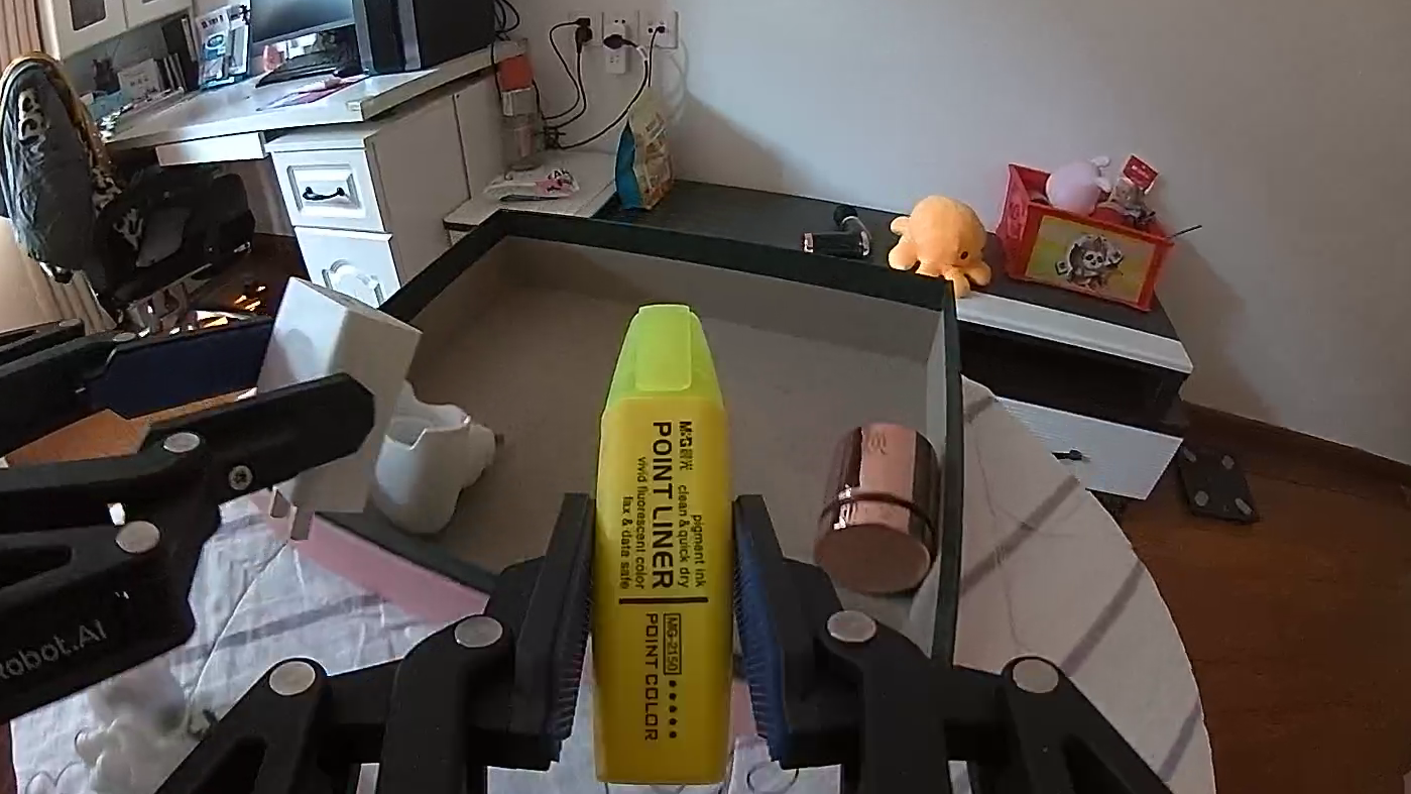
1. Turn this photo 90° to the right: does the copper-coloured cylinder at pixel (x=876, y=511) end up below or above the yellow highlighter at pixel (x=664, y=557)?
below
2. Told to pick the object farther left in the photo, which should the robot choose: the copper-coloured cylinder at pixel (x=876, y=511) or the yellow highlighter at pixel (x=664, y=557)?
the yellow highlighter
3. Does the yellow highlighter at pixel (x=664, y=557) miss out on being the more distant of it and the copper-coloured cylinder at pixel (x=876, y=511) from the lens?
yes
